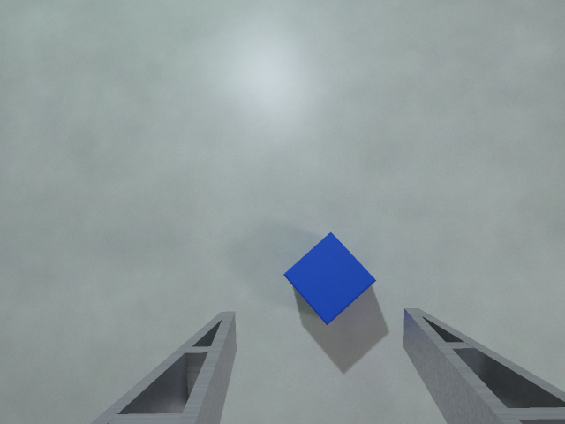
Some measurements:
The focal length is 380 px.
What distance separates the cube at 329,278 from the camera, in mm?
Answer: 172 millimetres.
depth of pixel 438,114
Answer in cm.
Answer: 21.2 centimetres.
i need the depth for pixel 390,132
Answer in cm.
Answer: 21.4 centimetres.
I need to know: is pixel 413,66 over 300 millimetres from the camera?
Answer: No.
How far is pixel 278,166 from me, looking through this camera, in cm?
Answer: 21.8 centimetres.
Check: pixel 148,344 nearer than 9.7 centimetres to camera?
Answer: No.
